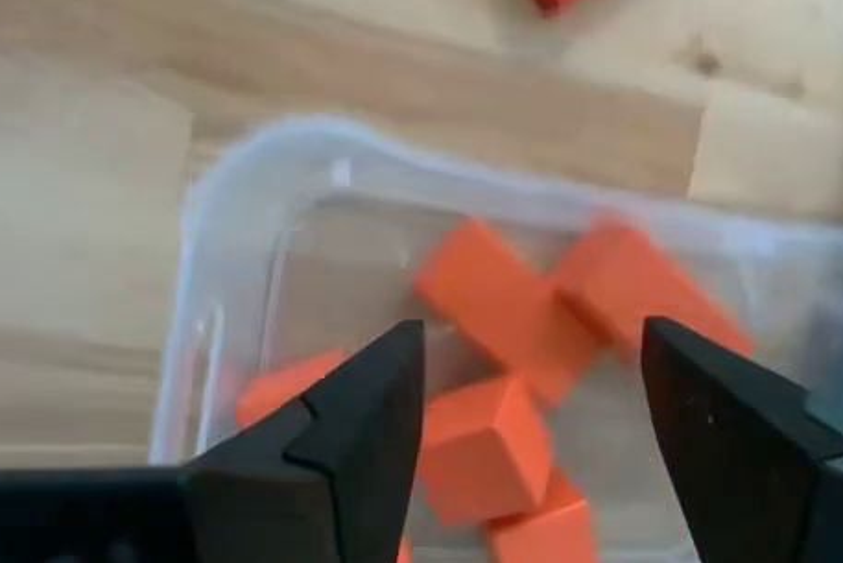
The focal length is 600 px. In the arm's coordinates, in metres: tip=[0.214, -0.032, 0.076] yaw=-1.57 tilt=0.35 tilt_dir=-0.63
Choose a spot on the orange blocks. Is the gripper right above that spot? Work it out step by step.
Orange blocks: pixel (510, 316)
Where the gripper would land: (468, 281)
Offset right in the image ≈ 0.013 m
Offset up in the image ≈ -0.012 m
Image right, in the arm's axes = (cos(yaw), sin(yaw)) = (cos(-1.57), sin(-1.57)) = (0.001, -1.000)
Image up, in the arm's axes = (-sin(yaw), cos(yaw)) = (1.000, 0.001)
Move = offset right × image right + offset up × image up = 0.013 × (0.001, -1.000) + (-0.012) × (1.000, 0.001) = (-0.012, -0.013) m
Goal = tip + move = (0.214, -0.032) + (-0.012, -0.013) = (0.202, -0.045) m
Length of the move = √((-0.012)² + (-0.013)²) = 0.018 m
Lined up (within 0.02 m)? 0.018 < 0.02, so yes
